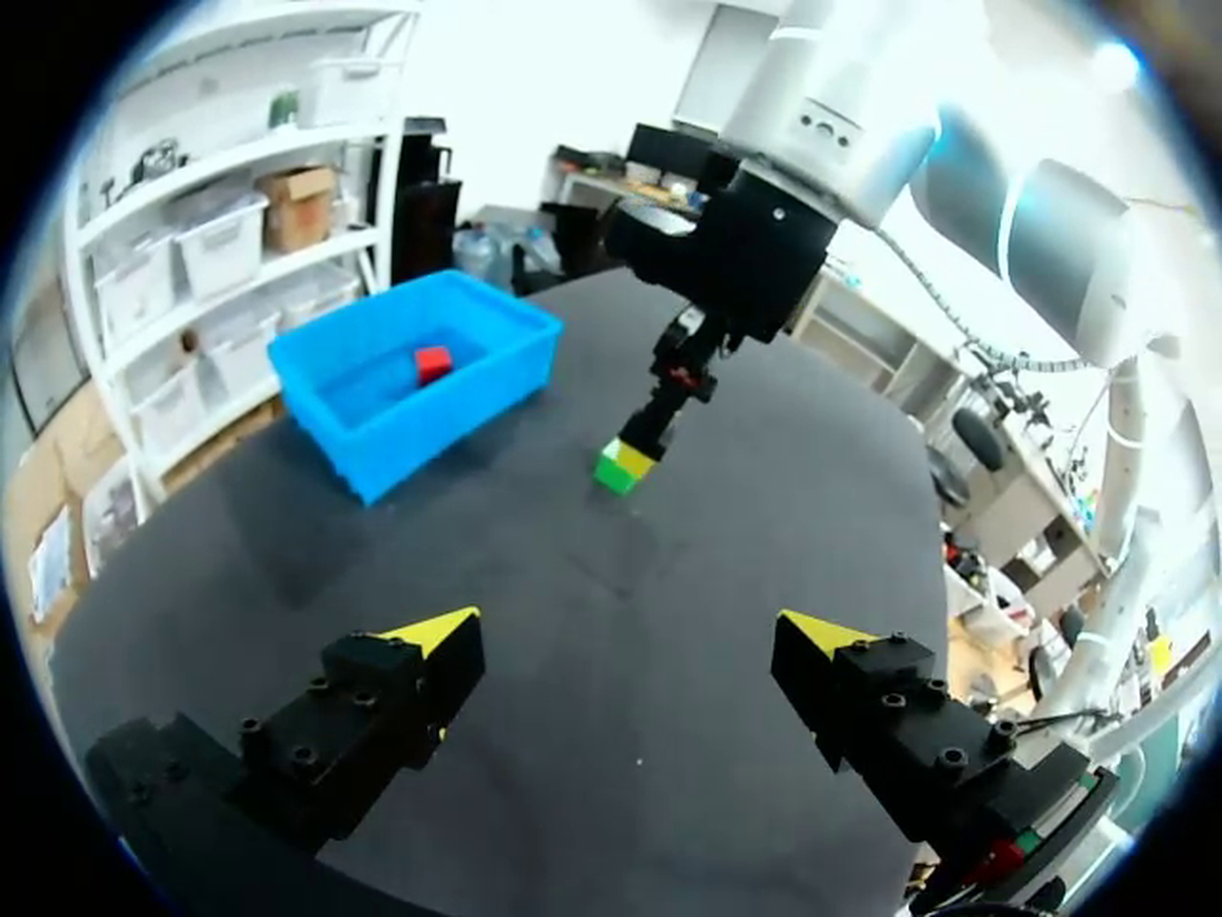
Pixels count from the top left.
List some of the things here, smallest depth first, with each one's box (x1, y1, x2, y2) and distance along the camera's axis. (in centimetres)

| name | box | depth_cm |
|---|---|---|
| blue plastic bin | [269, 271, 563, 504] | 31.5 |
| red cube | [414, 346, 453, 386] | 32.0 |
| white storage bin | [265, 264, 361, 331] | 104.7 |
| black monitor | [626, 124, 710, 180] | 223.7 |

